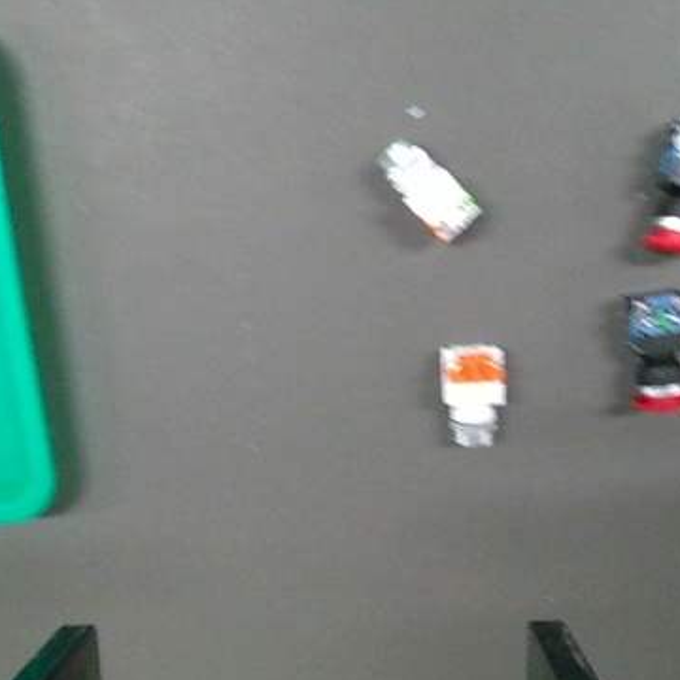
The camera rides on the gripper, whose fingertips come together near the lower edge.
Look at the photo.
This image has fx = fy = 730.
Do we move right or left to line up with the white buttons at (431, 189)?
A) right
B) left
A
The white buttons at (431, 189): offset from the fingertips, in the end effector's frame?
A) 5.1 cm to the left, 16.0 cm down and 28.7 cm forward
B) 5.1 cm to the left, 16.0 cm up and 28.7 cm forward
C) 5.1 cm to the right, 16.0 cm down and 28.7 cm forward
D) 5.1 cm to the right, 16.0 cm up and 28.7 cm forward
D
